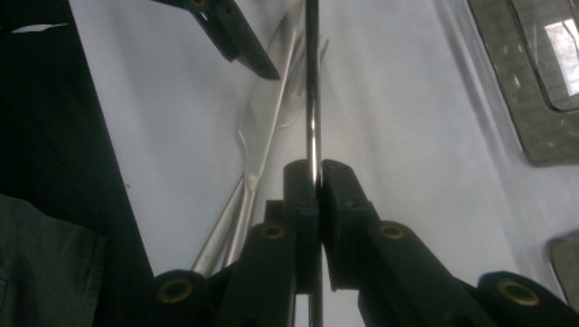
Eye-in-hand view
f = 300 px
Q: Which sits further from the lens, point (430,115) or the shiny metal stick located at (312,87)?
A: Point (430,115)
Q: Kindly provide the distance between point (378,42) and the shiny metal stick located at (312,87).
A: 14.6 centimetres
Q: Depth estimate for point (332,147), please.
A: 20.2 centimetres
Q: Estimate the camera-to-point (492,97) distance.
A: 21.0 centimetres
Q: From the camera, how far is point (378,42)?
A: 20.9 centimetres
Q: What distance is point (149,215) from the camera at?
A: 19.2 centimetres
